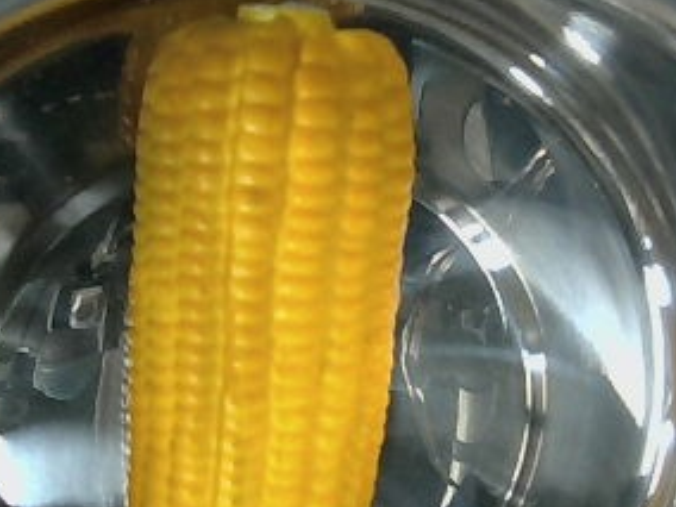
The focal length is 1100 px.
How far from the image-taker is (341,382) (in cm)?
19.3

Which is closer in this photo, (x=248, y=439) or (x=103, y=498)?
(x=248, y=439)

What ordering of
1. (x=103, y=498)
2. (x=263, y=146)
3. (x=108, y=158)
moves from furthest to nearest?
1. (x=103, y=498)
2. (x=108, y=158)
3. (x=263, y=146)

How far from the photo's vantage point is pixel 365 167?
0.185 metres

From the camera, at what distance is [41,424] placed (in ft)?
0.788

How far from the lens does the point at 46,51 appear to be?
198 mm

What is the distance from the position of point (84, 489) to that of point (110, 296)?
0.046 meters

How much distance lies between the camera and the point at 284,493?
0.196 m

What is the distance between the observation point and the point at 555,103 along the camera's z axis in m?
0.225

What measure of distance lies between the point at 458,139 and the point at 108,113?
7.5cm

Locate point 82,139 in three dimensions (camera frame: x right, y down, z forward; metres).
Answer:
(-0.051, -0.023, 0.216)

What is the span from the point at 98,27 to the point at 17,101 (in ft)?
0.070

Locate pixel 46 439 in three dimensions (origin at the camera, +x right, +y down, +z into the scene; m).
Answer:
(-0.065, 0.041, 0.241)

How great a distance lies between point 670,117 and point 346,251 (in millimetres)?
69

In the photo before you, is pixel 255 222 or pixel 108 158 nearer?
pixel 255 222

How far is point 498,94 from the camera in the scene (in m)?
0.229

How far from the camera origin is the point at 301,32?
0.183 m

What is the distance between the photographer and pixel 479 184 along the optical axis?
246mm

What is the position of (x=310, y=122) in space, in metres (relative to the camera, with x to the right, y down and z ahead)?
(-0.005, -0.021, 0.180)

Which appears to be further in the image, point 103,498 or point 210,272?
point 103,498

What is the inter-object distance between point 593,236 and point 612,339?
0.084 ft

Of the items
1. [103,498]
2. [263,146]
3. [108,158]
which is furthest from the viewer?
[103,498]

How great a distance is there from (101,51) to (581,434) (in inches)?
5.61
